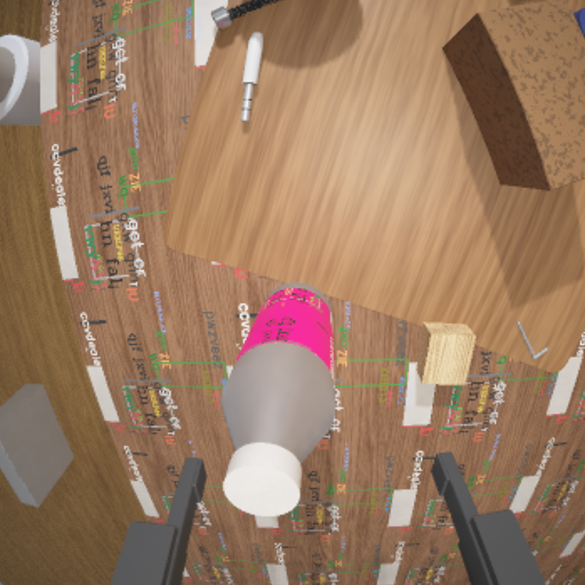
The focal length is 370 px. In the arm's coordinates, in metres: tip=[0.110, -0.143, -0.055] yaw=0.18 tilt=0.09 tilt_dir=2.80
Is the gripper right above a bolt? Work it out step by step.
Bolt: pixel (230, 15)
Spot straight below the gripper: (322, 426)
Error right in the picture ≈ -0.069 m
Error up in the picture ≈ 0.239 m
Picture right, in the arm's axes = (cos(yaw), sin(yaw)) = (cos(0.18), sin(0.18)) = (0.984, 0.179)
Picture up, in the arm's axes = (-sin(yaw), cos(yaw)) = (-0.179, 0.984)
Move = error right × picture right + error up × picture up = -0.069 × (0.984, 0.179) + 0.239 × (-0.179, 0.984) = (-0.111, 0.223) m
Goal = tip + move = (0.110, -0.143) + (-0.111, 0.223) = (-0.001, 0.080) m
Distance to move = √((-0.111)² + 0.223²) = 0.249 m
Lined up (within 0.02 m)? 0.249 ≥ 0.02, so no
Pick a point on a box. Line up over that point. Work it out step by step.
Box: pixel (535, 96)
Spot straight below the gripper: (322, 426)
Error right in the picture ≈ 0.121 m
Error up in the picture ≈ 0.173 m
Picture right, in the arm's axes = (cos(yaw), sin(yaw)) = (cos(0.18), sin(0.18)) = (0.984, 0.179)
Picture up, in the arm's axes = (-sin(yaw), cos(yaw)) = (-0.179, 0.984)
Move = error right × picture right + error up × picture up = 0.121 × (0.984, 0.179) + 0.173 × (-0.179, 0.984) = (0.088, 0.192) m
Goal = tip + move = (0.110, -0.143) + (0.088, 0.192) = (0.198, 0.049) m
Distance to move = √(0.088² + 0.192²) = 0.211 m
Lined up already (within 0.02 m)? 0.211 ≥ 0.02, so no
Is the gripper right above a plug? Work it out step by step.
Plug: pixel (252, 72)
Spot straight below the gripper: (322, 426)
Error right in the picture ≈ -0.053 m
Error up in the picture ≈ 0.190 m
Picture right, in the arm's axes = (cos(yaw), sin(yaw)) = (cos(0.18), sin(0.18)) = (0.984, 0.179)
Picture up, in the arm's axes = (-sin(yaw), cos(yaw)) = (-0.179, 0.984)
Move = error right × picture right + error up × picture up = -0.053 × (0.984, 0.179) + 0.190 × (-0.179, 0.984) = (-0.086, 0.177) m
Goal = tip + move = (0.110, -0.143) + (-0.086, 0.177) = (0.024, 0.034) m
Distance to move = √((-0.086)² + 0.177²) = 0.197 m
Lined up (within 0.02 m)? 0.197 ≥ 0.02, so no
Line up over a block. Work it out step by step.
Block: pixel (445, 352)
Spot straight below the gripper: (322, 426)
Error right in the picture ≈ 0.097 m
Error up in the picture ≈ -0.018 m (measured in the arm's xy plane; from this camera angle, the point appears above the landing spot)
Picture right, in the arm's axes = (cos(yaw), sin(yaw)) = (cos(0.18), sin(0.18)) = (0.984, 0.179)
Picture up, in the arm's axes = (-sin(yaw), cos(yaw)) = (-0.179, 0.984)
Move = error right × picture right + error up × picture up = 0.097 × (0.984, 0.179) + (-0.018) × (-0.179, 0.984) = (0.099, 0.000) m
Goal = tip + move = (0.110, -0.143) + (0.099, 0.000) = (0.209, -0.143) m
Distance to move = √(0.099² + 0.000²) = 0.099 m
Lined up already (within 0.02 m)? 0.099 ≥ 0.02, so no
